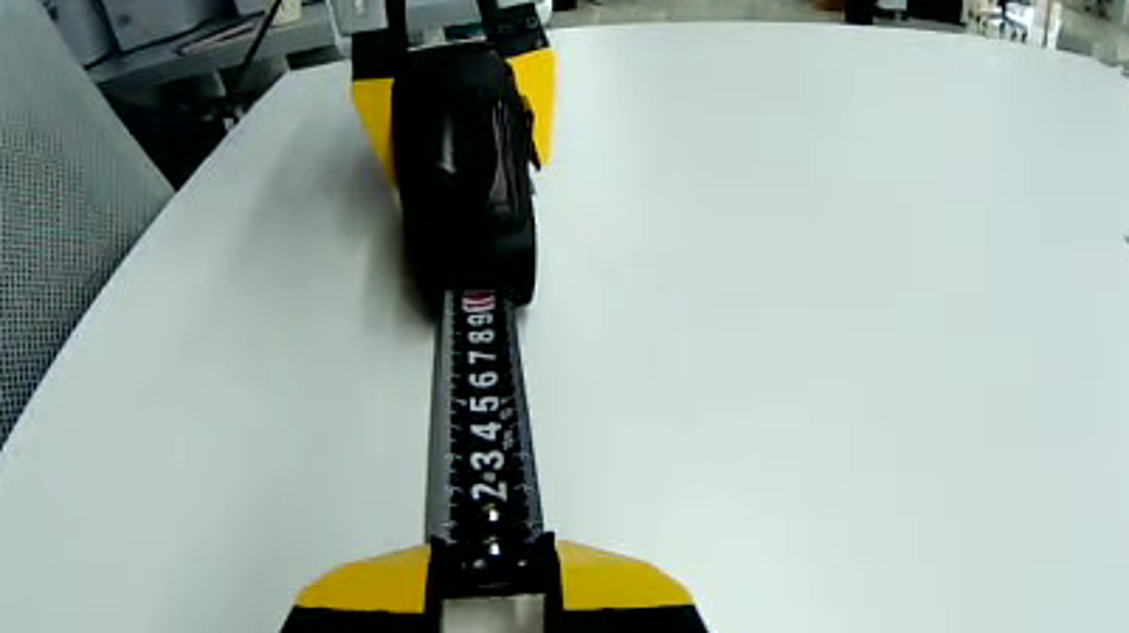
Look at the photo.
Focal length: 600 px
**Question:** How broad is the blade at pixel column 485, row 527? Tell me briefly.
**Answer:** Somewhere near 2.4 cm.

